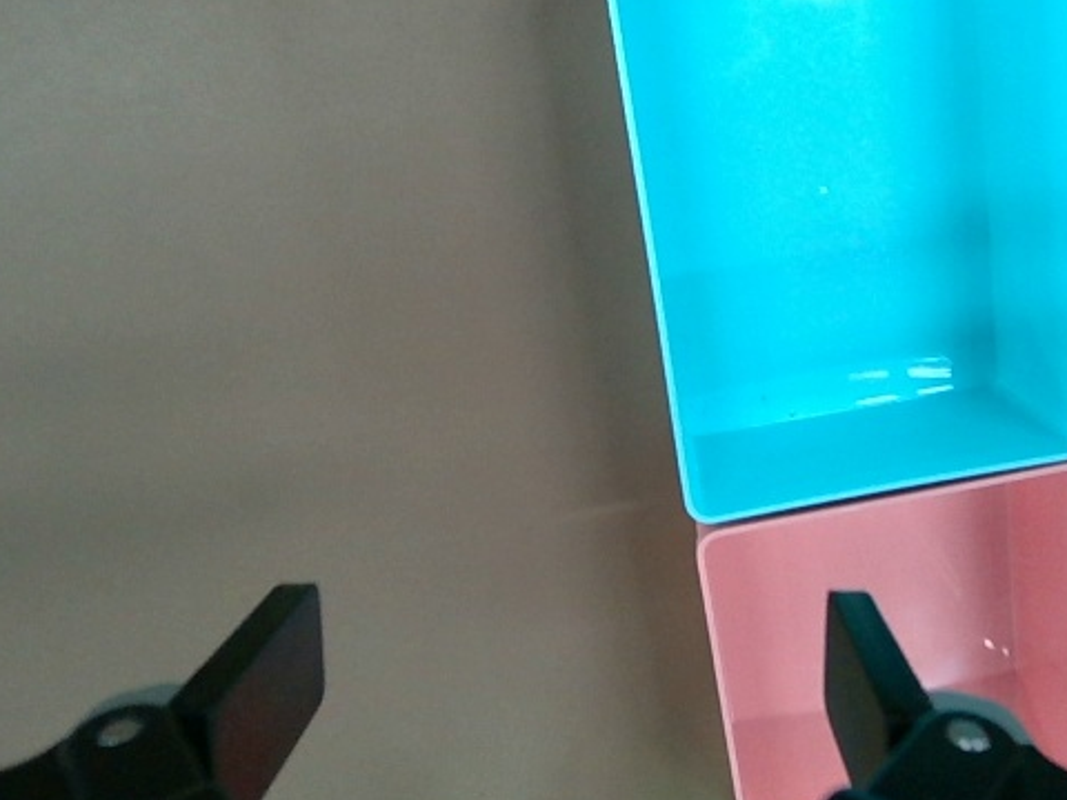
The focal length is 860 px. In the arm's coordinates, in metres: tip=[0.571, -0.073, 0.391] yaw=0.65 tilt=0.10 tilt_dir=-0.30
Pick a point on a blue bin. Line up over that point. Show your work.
Blue bin: pixel (852, 70)
Spot straight below the gripper: (579, 271)
Offset right in the picture: about 0.171 m
Offset up in the picture: about 0.124 m
Picture right, in the arm's axes = (cos(yaw), sin(yaw)) = (cos(0.65), sin(0.65)) = (0.796, 0.605)
Picture up, in the arm's axes = (-sin(yaw), cos(yaw)) = (-0.605, 0.796)
Move = offset right * picture right + offset up * picture up = 0.171 * (0.796, 0.605) + 0.124 * (-0.605, 0.796) = (0.061, 0.202) m
Goal = tip + move = (0.571, -0.073) + (0.061, 0.202) = (0.632, 0.129) m
Distance to move = sqrt(0.061^2 + 0.202^2) = 0.211 m
Lined up before the move (within 0.02 m)? 0.211 >= 0.02, so no
